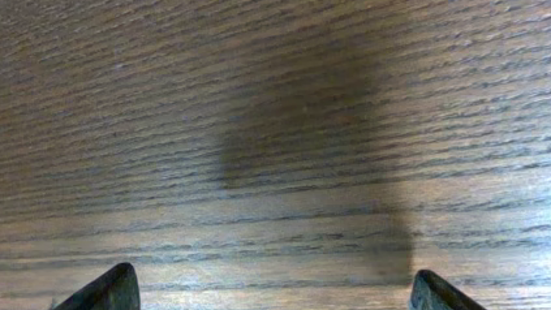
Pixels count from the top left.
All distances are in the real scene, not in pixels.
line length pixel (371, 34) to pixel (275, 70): 2.2 cm
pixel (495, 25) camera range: 7.9 cm
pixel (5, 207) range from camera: 13.6 cm
